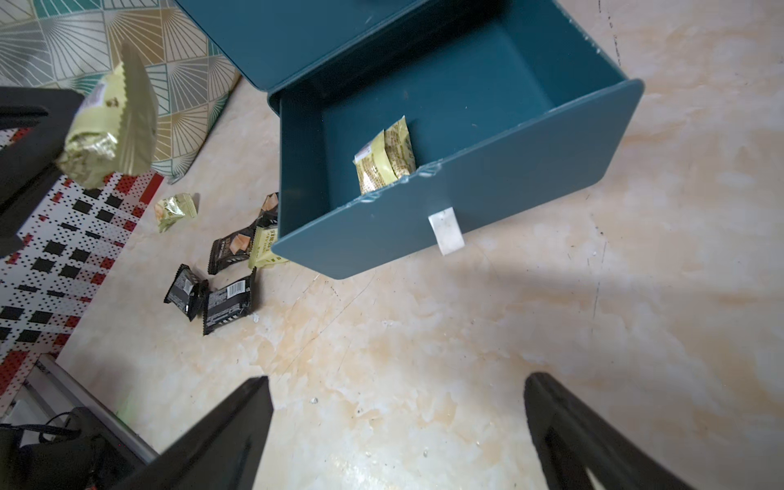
In photo terms, if a rope tied to the yellow packet located at (x=110, y=140) is pulled leftwards, does the yellow packet located at (x=110, y=140) move toward the centre or away from the centre?
away from the centre
The yellow packet located at (x=110, y=140) would fall on which page of a book spread, left or right, if the image is printed mirrored?
right
Drag the bottom drawer located at (x=515, y=103) horizontally toward the nearest side edge of the frame. Which of its sides is at the front, left or right?
right
